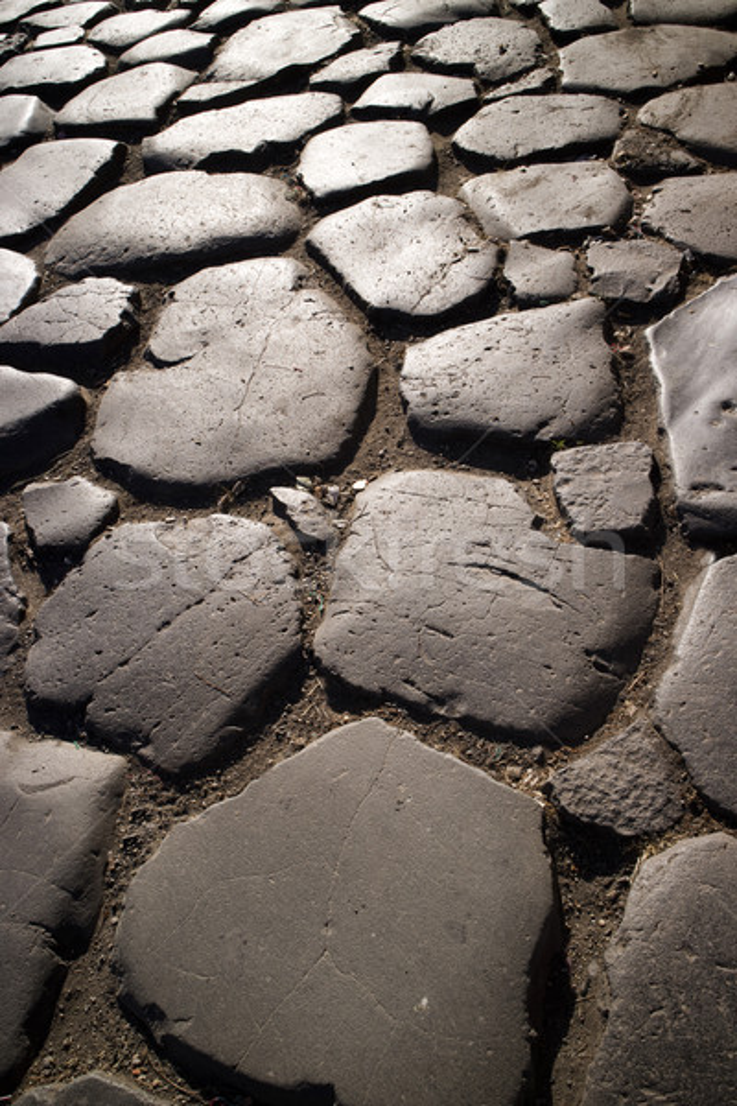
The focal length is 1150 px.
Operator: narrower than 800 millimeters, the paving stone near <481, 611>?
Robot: yes
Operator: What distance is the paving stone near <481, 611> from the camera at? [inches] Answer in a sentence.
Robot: Measured from the camera, the paving stone near <481, 611> is 73.2 inches away.
